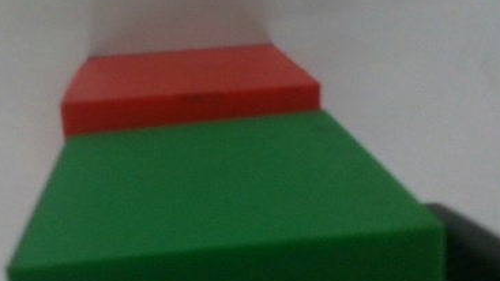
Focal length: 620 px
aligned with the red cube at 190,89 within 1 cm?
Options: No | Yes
No
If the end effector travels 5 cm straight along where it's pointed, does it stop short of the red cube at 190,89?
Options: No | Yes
No
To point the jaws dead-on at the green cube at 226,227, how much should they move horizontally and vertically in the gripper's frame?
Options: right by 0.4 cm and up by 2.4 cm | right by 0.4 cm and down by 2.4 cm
right by 0.4 cm and up by 2.4 cm
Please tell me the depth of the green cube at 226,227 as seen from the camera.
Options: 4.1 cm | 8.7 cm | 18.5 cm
8.7 cm
